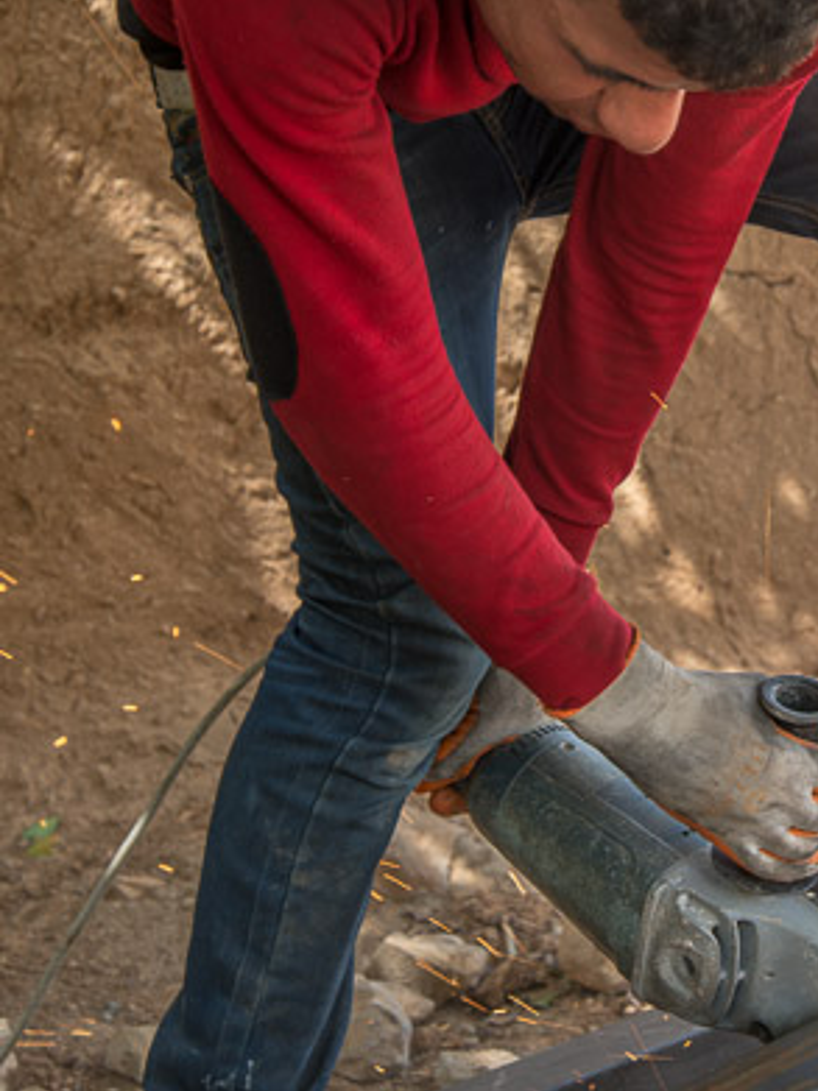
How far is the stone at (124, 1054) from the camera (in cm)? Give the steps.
Opposite edges: (149, 1025), (134, 1084)
Real size ≈ 9.1 cm
Size in the image = sqrt((149 - 134)^2 + (1084 - 1025)^2) = 61 px
Focal length ≈ 1870 px
Distance = focal length * real size / size in the image = 1870 * 9.1 / 61 = 279.0 cm
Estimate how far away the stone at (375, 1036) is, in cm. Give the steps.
Opposite edges: (378, 982), (356, 1082)
Real size ≈ 15.9 cm
Size in the image = sqrt((378 - 356)^2 + (1082 - 982)^2) = 102 px
Distance = focal length * real size / size in the image = 1870 * 15.9 / 102 = 291.5 cm
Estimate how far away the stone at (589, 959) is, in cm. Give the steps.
Opposite edges: (555, 929), (624, 995)
Real size ≈ 15.8 cm
Size in the image = sqrt((624 - 555)^2 + (995 - 929)^2) = 95 px
Distance = focal length * real size / size in the image = 1870 * 15.8 / 95 = 311.0 cm
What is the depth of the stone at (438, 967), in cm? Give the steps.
Opposite edges: (377, 944), (483, 984)
Real size ≈ 18.6 cm
Size in the image = sqrt((483 - 377)^2 + (984 - 944)^2) = 113 px
Distance = focal length * real size / size in the image = 1870 * 18.6 / 113 = 307.8 cm
